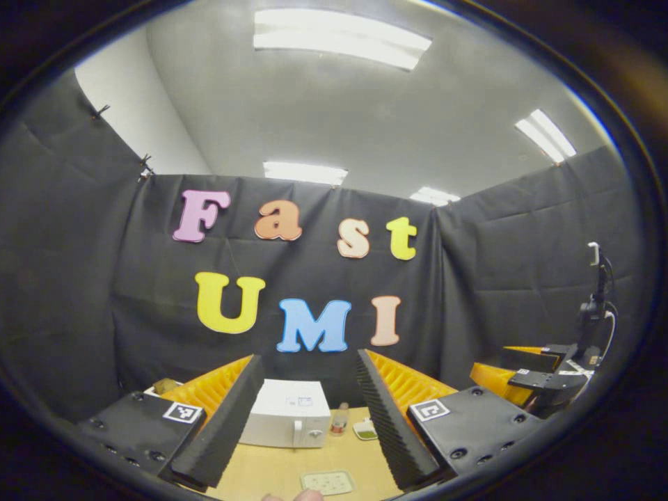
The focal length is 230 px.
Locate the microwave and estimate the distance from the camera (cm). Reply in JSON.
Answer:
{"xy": [287, 420], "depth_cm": 48.8}

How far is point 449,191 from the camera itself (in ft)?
10.994

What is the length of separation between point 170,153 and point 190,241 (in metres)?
2.074

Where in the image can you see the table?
[272, 473]

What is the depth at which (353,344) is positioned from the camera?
1.100 meters

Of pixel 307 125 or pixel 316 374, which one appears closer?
pixel 316 374

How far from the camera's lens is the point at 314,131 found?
2.462 metres

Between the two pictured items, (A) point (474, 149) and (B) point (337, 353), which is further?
(A) point (474, 149)

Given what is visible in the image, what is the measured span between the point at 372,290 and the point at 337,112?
2.234 metres

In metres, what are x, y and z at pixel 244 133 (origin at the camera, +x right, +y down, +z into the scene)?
(-1.171, -1.852, 2.474)

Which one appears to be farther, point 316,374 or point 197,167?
point 197,167

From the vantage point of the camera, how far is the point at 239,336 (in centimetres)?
94.4

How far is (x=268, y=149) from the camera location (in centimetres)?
286.4

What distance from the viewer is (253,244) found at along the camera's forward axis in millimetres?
1081

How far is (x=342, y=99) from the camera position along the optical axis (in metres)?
1.874

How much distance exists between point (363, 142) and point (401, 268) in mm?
2163

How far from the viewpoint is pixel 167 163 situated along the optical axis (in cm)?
194.1

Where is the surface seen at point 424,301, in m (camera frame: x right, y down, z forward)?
(0.563, 0.348, 1.248)

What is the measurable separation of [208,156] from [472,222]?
3724 millimetres
